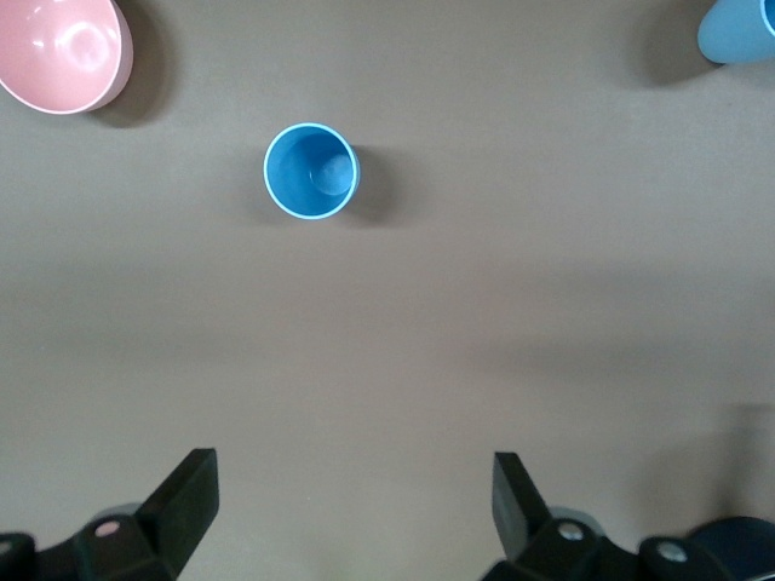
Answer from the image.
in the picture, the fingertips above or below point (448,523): above
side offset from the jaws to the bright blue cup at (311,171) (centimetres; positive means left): +6.8
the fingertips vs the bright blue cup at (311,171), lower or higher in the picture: lower
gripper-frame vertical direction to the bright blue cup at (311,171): up
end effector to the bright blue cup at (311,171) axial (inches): 13.4
